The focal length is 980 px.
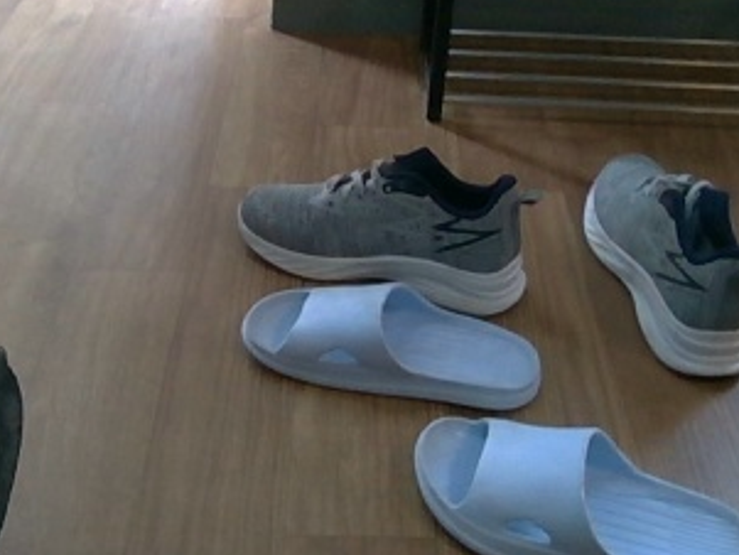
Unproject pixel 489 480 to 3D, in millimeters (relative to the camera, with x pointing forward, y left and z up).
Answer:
(685, -81, -136)

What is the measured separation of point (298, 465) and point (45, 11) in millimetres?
908

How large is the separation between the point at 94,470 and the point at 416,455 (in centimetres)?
23.8

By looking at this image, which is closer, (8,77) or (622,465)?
(622,465)

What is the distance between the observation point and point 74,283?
0.884 meters

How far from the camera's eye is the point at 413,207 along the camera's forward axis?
2.807ft

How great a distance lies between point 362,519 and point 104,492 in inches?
7.42

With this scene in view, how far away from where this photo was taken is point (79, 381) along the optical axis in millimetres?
792

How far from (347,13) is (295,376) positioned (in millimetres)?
682

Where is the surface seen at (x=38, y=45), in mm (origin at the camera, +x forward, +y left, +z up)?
(1275, 446, 311)

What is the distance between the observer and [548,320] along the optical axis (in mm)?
882

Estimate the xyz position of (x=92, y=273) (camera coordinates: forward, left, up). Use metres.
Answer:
(0.894, 0.255, 0.004)

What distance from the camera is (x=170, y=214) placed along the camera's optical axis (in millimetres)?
971

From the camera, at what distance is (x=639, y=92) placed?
4.036 ft

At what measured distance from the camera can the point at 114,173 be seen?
1033mm

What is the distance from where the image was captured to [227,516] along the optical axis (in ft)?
2.335

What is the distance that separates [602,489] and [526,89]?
641mm

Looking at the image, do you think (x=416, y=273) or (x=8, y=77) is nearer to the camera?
(x=416, y=273)

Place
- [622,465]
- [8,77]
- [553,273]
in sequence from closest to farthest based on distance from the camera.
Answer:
1. [622,465]
2. [553,273]
3. [8,77]

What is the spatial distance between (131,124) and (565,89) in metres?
0.537

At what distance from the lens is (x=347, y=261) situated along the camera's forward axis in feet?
2.848

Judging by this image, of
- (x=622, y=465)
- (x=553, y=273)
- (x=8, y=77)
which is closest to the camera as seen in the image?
(x=622, y=465)
